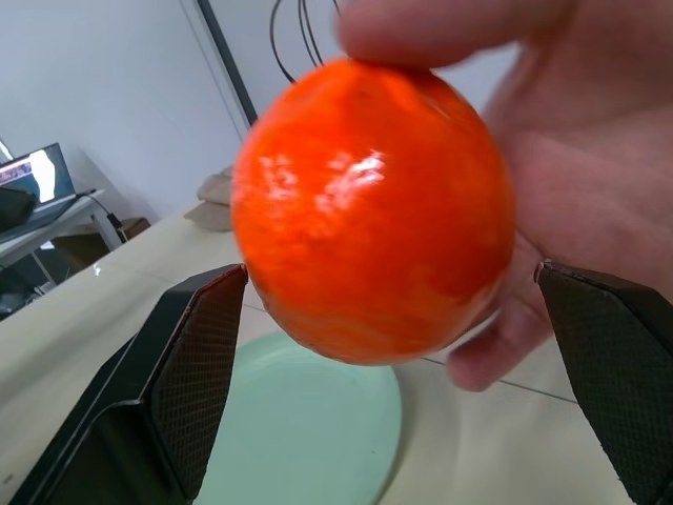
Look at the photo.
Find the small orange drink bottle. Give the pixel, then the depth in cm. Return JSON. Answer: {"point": null, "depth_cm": null}
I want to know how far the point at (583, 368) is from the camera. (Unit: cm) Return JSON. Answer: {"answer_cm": 8.3}
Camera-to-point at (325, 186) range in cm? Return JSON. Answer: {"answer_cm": 7.9}
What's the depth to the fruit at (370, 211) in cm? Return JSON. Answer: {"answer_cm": 7.8}
